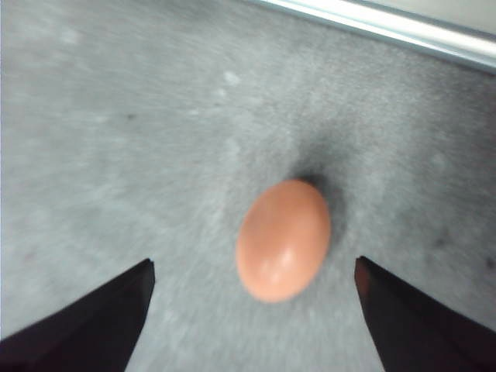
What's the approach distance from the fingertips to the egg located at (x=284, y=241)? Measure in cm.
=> 3.3 cm
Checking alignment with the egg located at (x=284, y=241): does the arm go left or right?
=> right
